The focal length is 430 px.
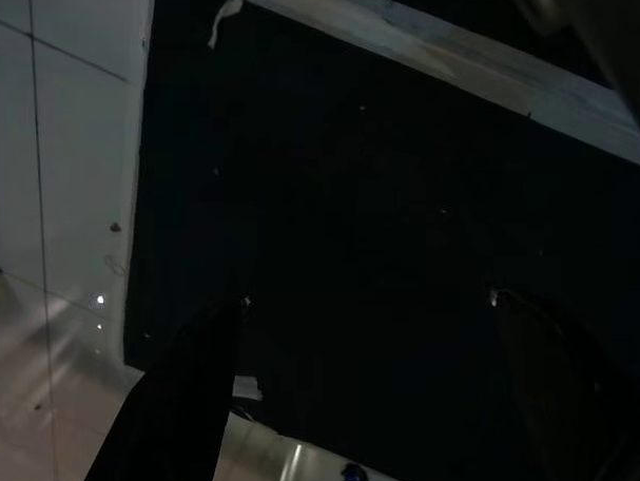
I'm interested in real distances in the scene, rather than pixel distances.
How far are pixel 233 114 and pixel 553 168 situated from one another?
19.5 cm

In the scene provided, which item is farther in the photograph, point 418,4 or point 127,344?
point 127,344

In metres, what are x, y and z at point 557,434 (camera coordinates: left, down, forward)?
(-0.043, 0.035, 0.076)

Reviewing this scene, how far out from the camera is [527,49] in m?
0.22

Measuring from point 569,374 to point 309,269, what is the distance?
0.826 feet

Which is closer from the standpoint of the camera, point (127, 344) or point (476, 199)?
point (476, 199)

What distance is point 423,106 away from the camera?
0.804ft

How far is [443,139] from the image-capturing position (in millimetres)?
251

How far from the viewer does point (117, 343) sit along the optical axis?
0.45 metres

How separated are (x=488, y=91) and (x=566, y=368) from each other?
0.649 ft

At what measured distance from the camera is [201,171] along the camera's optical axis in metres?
0.30

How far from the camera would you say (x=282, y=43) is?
0.813 ft

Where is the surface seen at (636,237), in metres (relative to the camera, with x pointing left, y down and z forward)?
(-0.188, -0.002, 0.250)

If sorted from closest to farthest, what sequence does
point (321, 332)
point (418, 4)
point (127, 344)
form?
1. point (418, 4)
2. point (321, 332)
3. point (127, 344)

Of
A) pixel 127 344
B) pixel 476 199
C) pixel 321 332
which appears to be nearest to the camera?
pixel 476 199

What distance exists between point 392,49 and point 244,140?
109mm

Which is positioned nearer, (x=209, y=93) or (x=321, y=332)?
(x=209, y=93)

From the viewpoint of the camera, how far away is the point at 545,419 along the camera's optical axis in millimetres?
81

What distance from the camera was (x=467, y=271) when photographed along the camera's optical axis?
0.29 meters

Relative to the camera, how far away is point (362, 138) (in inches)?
10.30

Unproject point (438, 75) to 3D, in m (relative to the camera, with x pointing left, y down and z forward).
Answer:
(-0.065, -0.091, 0.236)

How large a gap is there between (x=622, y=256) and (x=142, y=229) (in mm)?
335

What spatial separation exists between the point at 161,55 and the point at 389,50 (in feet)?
0.46
